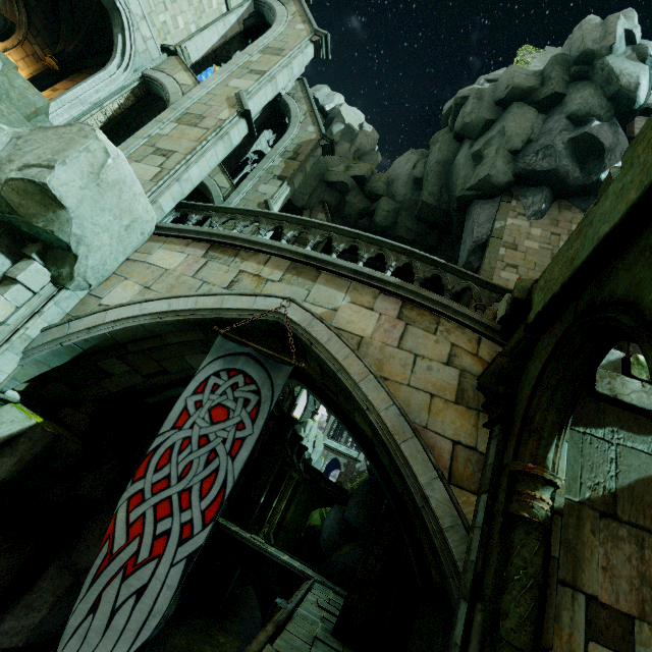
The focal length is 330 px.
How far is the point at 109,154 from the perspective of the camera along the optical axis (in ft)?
21.1

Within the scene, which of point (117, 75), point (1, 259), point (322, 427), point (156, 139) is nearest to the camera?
point (1, 259)

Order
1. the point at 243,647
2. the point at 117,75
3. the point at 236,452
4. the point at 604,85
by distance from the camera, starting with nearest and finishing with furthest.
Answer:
1. the point at 236,452
2. the point at 117,75
3. the point at 604,85
4. the point at 243,647

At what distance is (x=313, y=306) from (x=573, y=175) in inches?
554

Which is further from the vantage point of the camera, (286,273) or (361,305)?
(286,273)

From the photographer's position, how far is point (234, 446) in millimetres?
5430

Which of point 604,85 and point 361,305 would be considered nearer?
point 361,305

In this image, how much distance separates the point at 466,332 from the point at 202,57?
672 inches

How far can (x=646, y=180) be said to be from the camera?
273 cm

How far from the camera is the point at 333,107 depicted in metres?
28.0

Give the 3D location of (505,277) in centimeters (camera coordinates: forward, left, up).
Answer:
(1236, -682, 183)

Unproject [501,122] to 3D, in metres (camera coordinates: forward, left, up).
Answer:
(16.16, -8.71, 10.07)

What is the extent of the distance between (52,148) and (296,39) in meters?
11.7

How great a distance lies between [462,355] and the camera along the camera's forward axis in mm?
6070

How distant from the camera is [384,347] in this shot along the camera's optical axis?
626cm

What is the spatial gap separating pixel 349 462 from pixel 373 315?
5046 cm

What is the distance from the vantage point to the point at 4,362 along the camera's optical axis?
6434 mm

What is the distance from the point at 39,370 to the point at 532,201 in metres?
17.9

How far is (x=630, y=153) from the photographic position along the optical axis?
3287 millimetres

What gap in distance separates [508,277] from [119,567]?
13602 mm

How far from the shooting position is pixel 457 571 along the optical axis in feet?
14.3

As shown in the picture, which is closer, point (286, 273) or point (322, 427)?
point (286, 273)

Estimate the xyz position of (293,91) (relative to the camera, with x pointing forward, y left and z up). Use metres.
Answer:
(20.02, 1.97, 14.42)
